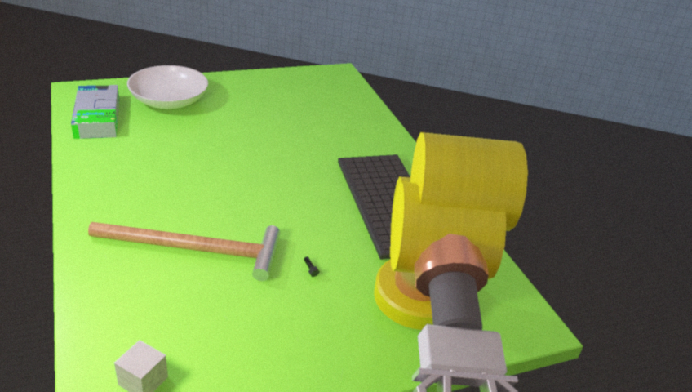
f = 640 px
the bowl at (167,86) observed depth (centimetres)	150.0
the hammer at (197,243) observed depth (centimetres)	105.0
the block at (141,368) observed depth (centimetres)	81.3
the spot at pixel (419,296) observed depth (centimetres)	96.8
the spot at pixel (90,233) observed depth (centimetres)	105.3
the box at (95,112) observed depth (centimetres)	131.8
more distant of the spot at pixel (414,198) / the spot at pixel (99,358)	spot at pixel (99,358)
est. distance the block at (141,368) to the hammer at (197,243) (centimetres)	27.6
